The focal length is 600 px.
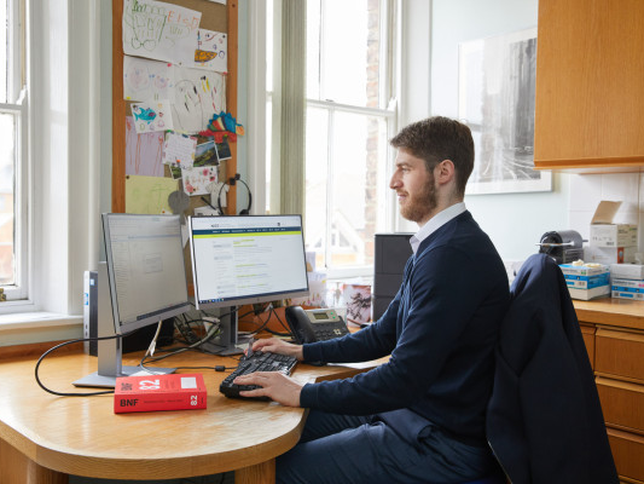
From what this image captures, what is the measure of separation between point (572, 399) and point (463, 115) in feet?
8.80

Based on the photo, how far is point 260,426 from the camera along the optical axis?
136 cm

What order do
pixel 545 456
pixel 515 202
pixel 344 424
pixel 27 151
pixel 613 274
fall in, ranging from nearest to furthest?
pixel 545 456 < pixel 344 424 < pixel 27 151 < pixel 613 274 < pixel 515 202

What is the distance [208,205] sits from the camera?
2.59m

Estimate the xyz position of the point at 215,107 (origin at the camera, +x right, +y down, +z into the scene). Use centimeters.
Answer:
(-47, -59, 262)

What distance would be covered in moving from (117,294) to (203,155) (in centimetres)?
107

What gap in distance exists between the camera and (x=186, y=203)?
2.50 meters

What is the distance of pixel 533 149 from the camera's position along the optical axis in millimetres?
3282

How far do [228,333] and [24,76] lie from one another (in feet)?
4.18

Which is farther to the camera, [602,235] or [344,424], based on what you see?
[602,235]

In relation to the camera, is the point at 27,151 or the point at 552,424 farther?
the point at 27,151

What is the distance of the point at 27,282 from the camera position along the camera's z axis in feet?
7.68

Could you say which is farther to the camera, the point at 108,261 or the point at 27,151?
the point at 27,151

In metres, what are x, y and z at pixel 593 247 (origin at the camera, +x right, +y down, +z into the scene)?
(1.35, 0.03, 2.92)

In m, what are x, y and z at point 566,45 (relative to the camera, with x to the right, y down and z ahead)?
(1.17, -0.94, 2.84)

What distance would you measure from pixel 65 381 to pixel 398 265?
4.70 ft

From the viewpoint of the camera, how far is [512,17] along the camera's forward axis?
11.3 ft

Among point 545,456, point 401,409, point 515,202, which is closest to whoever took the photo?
point 545,456

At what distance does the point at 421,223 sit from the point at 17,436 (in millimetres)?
1122

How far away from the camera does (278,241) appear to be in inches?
89.9

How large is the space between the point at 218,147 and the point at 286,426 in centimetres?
156

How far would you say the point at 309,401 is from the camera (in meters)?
1.46

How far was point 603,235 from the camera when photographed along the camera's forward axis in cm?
285
